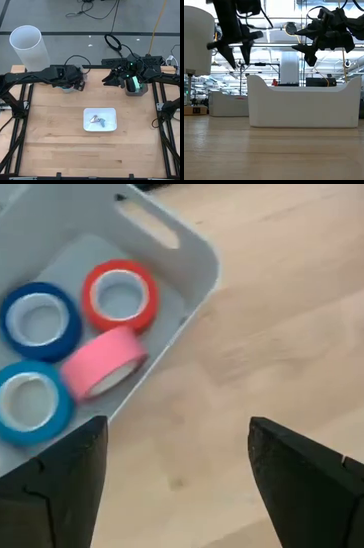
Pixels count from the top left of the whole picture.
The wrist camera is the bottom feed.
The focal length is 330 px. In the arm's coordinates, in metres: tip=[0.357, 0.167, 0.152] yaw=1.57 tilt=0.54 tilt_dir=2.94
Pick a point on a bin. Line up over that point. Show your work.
Bin: pixel (195, 259)
Spot straight below the gripper: (136, 428)
Gap right in the picture ≈ 0.034 m
Gap up in the picture ≈ 0.111 m
Picture right, in the arm's axes = (cos(yaw), sin(yaw)) = (cos(1.57), sin(1.57)) = (0.001, 1.000)
Picture up, in the arm's axes = (-sin(yaw), cos(yaw)) = (-1.000, 0.001)
Move = gap right × picture right + gap up × picture up = 0.034 × (0.001, 1.000) + 0.111 × (-1.000, 0.001) = (-0.111, 0.034) m
Goal = tip + move = (0.357, 0.167) + (-0.111, 0.034) = (0.246, 0.201) m
Distance to move = √((-0.111)² + 0.034²) = 0.116 m
Already lined up (within 0.02 m)? 0.116 ≥ 0.02, so no
